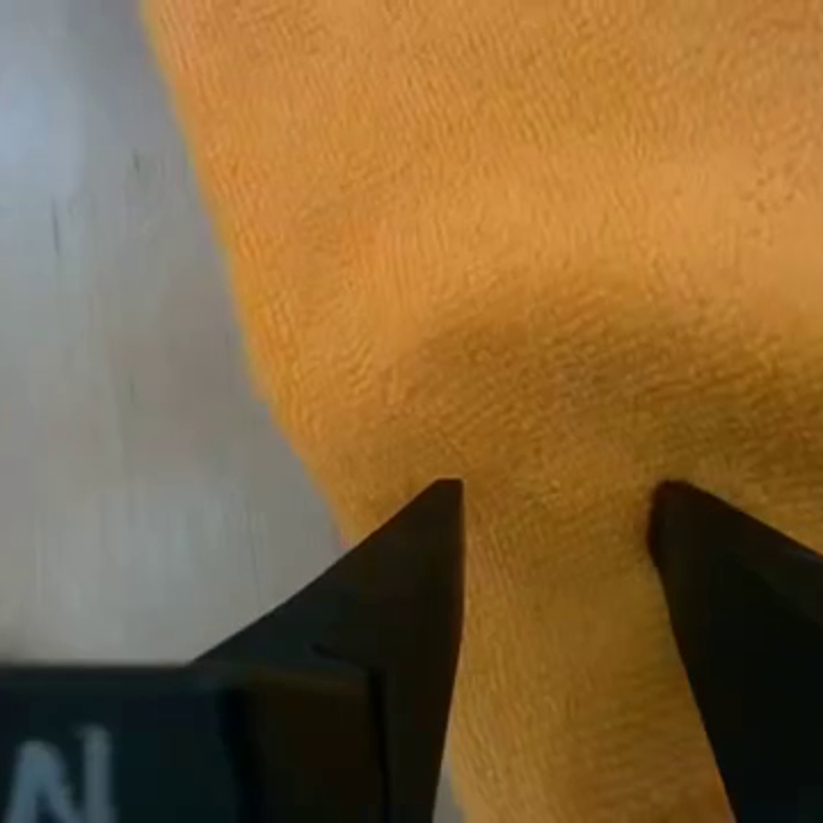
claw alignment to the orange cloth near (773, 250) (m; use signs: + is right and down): +0.03, -0.04
